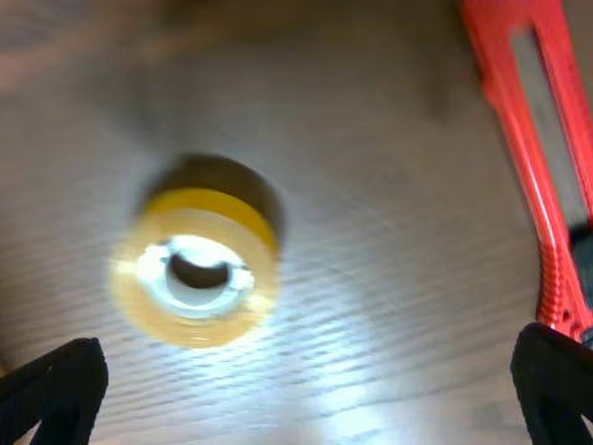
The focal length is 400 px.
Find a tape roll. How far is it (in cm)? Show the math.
Location: (200, 229)
Opposite edges: (113, 268), (277, 268)
Size in the image = 277 - 113 = 164 px
Actual size ≈ 5.4 cm
Distance = focal length · actual size / size in the image = 400 · 5.4 / 164 = 13.2 cm
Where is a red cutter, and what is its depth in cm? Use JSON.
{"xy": [589, 294], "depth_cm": 14.7}
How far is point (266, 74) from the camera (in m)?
0.13
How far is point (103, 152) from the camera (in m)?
0.13
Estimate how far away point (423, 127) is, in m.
0.13
